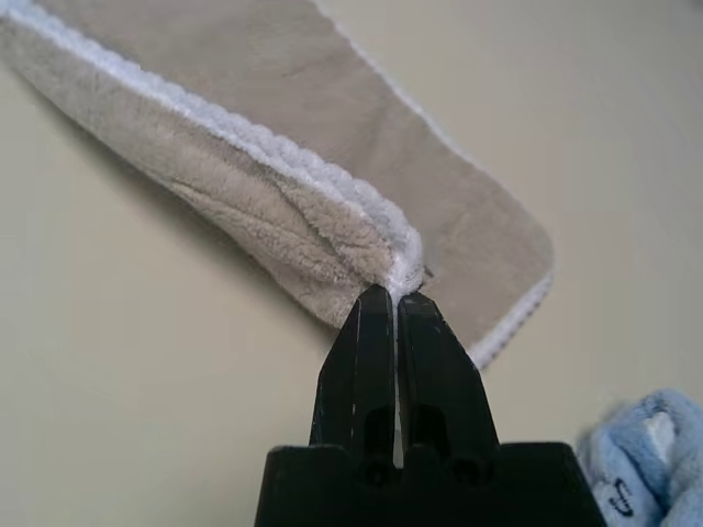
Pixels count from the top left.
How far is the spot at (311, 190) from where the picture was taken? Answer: roughly 6 in
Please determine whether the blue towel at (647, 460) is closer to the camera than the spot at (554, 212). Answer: yes
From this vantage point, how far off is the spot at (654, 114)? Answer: roughly 17 in
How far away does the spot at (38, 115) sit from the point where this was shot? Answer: roughly 7 in
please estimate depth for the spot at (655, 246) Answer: roughly 12 in
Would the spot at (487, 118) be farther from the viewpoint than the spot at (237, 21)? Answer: yes
